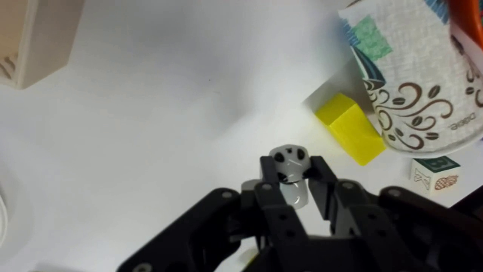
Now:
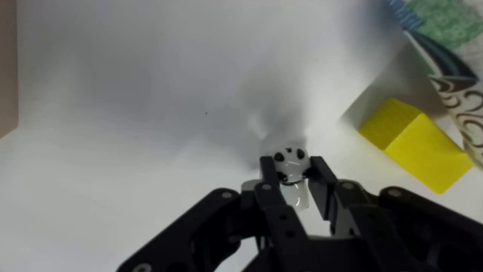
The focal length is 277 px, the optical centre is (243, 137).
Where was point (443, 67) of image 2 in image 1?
[369, 73]
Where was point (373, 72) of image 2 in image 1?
[328, 72]
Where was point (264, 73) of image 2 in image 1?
[254, 60]
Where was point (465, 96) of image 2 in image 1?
[379, 93]
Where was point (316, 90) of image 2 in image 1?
[288, 79]
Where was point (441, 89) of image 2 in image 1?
[368, 88]
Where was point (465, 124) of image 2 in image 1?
[379, 113]
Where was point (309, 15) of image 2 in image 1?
[291, 24]
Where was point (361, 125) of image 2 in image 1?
[317, 110]
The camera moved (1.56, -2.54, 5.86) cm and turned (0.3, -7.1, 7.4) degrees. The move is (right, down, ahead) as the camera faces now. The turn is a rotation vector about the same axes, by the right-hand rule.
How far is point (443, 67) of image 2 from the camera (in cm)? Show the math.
Match in image 1: (369, 73)
Lens distortion: small
With the camera's turn undone = (369, 73) rotated by (-0.3, 7.1, -7.4) degrees = (403, 51)
Parallax in x = 403 − 443 = -40 px
Pixels from centre = 403 − 243 = 160 px
Depth = (focal length × move right − pixels from centre × move ahead) ÷ parallax = (277 × 1.56 − 160 × 5.86) ÷ (-40) = (432.12 − 937.6) ÷ (-40) = -505.48 ÷ (-40) = 12.6 cm
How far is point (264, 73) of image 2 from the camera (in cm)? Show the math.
Match in image 1: (254, 60)
Lens distortion: small
With the camera's turn undone = (254, 60) rotated by (-0.3, 7.1, -7.4) degrees = (279, 58)
Parallax in x = 279 − 264 = 15 px
Pixels from centre = 279 − 243 = 36 px
Depth = (focal length × move right − pixels from centre × move ahead) ÷ parallax = (277 × 1.56 − 36 × 5.86) ÷ 15 = (432.12 − 210.96) ÷ 15 = 221.16 ÷ 15 = 14.7 cm
